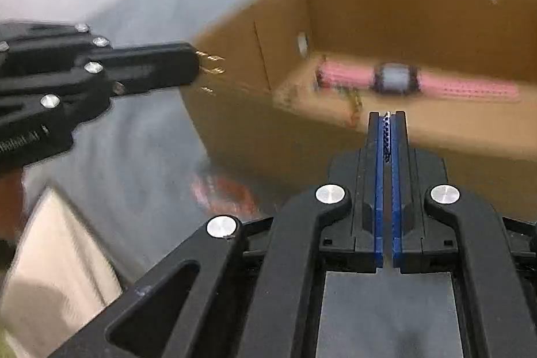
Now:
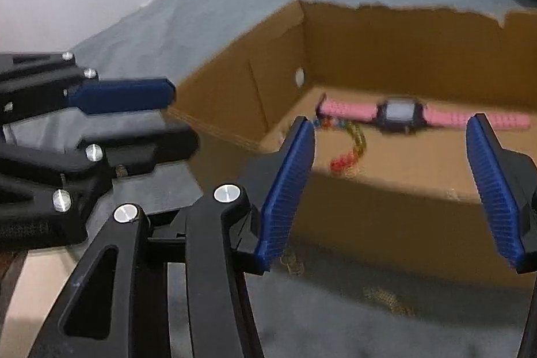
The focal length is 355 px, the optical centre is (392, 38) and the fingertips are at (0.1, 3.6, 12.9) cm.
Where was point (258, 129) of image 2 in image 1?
[261, 87]
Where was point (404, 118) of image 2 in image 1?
[400, 83]
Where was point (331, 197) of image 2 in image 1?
[318, 142]
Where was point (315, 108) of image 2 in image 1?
[316, 71]
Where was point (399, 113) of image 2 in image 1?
[395, 79]
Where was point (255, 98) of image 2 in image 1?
[259, 60]
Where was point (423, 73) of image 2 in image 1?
[419, 43]
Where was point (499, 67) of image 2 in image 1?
[491, 40]
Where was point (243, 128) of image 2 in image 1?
[247, 86]
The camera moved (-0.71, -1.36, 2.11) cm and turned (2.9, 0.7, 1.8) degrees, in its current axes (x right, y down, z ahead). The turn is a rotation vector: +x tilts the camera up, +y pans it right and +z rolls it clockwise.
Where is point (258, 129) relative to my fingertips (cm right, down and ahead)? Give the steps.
In image 1: (261, 87)
Lens distortion: too large to triangulate
Depth by eye ≈ 34.0 cm
Right of the camera ≈ -13.8 cm
Down from the camera ≈ 9.3 cm
From the fingertips = (right, down, depth) - fingertips = (-13.8, 9.3, 34.0) - (0.1, 3.6, 12.9) = (-13.9, 5.7, 21.1) cm
If I closed now, would that point be between the fingertips? no
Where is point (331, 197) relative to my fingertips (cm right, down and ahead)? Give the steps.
In image 1: (318, 142)
Lens distortion: too large to triangulate
Depth by eye ≈ 17.7 cm
Right of the camera ≈ -3.3 cm
Down from the camera ≈ 8.6 cm
From the fingertips = (right, down, depth) - fingertips = (-3.3, 8.6, 17.7) - (0.1, 3.6, 12.9) = (-3.4, 5.0, 4.8) cm
If I closed now, would that point be between the fingertips? no
